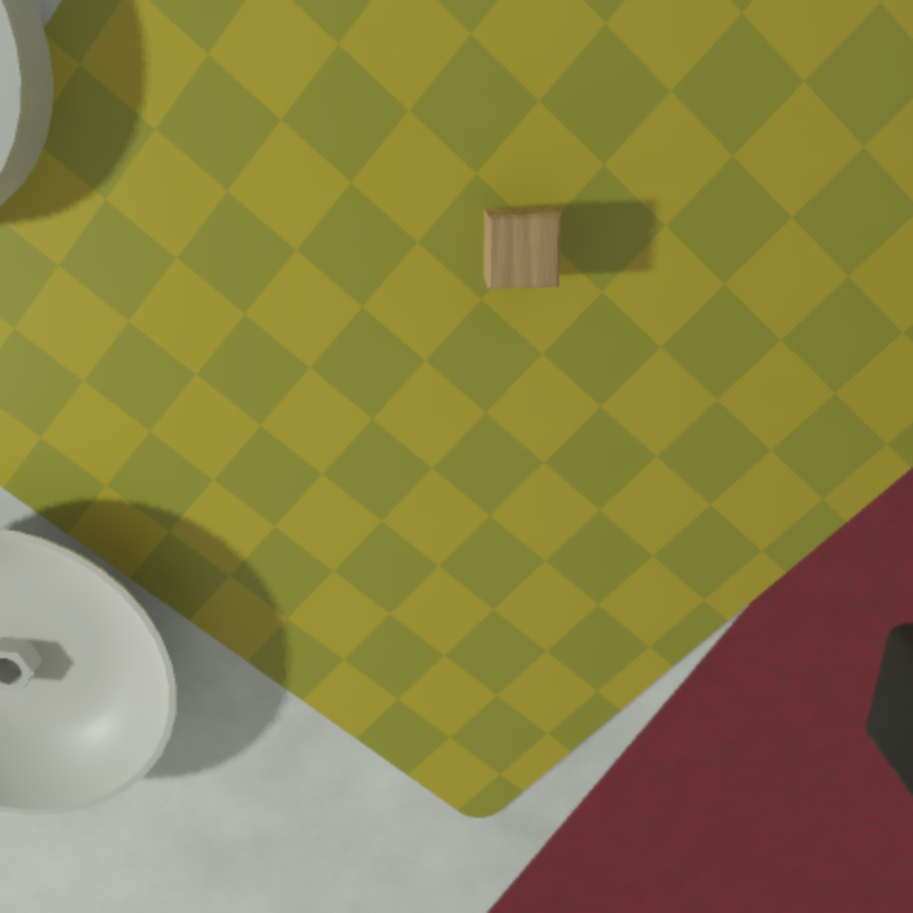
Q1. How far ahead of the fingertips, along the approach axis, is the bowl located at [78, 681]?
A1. Estimated 0.228 m.

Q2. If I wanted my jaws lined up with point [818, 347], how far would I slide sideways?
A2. Should be 0.146 m to the right.

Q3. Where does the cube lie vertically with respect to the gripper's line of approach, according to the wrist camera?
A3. Jog 0.013 m up.

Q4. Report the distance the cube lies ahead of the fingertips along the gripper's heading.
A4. About 0.207 m along the axis.

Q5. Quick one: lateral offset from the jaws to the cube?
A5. About 0.034 m to the right, I think.

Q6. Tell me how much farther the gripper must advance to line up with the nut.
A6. The nut: 0.224 m.

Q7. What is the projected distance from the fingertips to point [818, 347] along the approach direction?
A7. About 0.227 m, forward only.

